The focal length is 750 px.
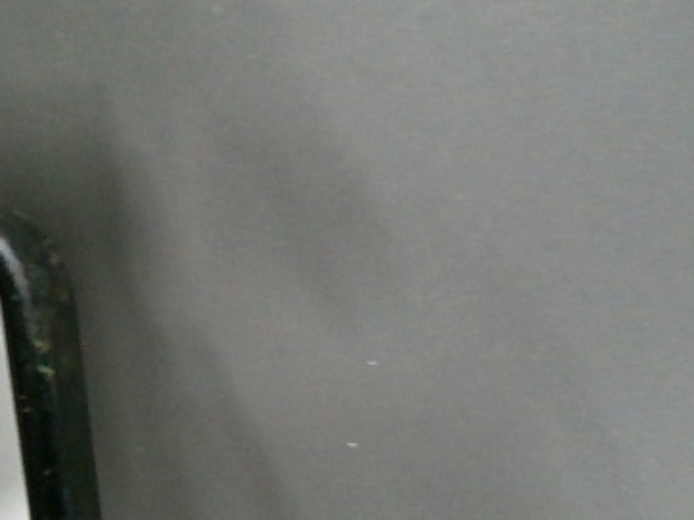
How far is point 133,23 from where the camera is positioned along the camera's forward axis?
0.274 meters

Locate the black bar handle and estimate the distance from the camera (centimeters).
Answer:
(58,488), 12.3 centimeters

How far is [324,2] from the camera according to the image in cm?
26.3

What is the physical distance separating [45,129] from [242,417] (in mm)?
131

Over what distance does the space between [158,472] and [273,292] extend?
0.087 meters

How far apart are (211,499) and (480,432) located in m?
0.108

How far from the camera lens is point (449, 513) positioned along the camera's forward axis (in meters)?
0.270

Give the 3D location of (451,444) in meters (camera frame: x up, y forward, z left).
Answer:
(-0.068, 0.269, -0.038)

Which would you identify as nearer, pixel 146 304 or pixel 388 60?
pixel 388 60

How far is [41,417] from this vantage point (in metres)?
0.121

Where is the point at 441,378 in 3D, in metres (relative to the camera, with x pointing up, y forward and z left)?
(-0.043, 0.267, -0.034)

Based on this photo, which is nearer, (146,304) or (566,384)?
(566,384)

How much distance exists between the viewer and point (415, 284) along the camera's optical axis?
26.6cm

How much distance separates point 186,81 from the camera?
0.273m

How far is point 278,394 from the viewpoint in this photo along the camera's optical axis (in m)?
0.277

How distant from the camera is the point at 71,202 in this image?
283 millimetres

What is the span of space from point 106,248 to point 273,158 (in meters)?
0.073
